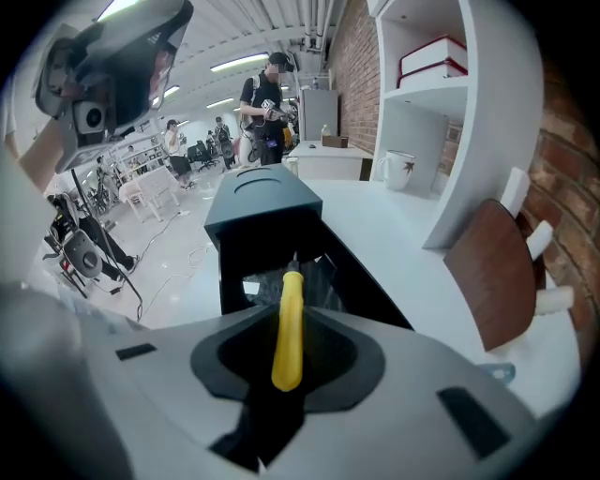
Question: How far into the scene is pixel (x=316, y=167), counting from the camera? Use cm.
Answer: 94.0

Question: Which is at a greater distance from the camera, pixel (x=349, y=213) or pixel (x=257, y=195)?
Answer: pixel (x=349, y=213)

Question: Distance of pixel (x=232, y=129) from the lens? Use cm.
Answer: 313.4

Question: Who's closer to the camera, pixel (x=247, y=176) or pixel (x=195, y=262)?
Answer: pixel (x=247, y=176)

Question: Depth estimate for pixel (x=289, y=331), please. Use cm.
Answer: 9.7

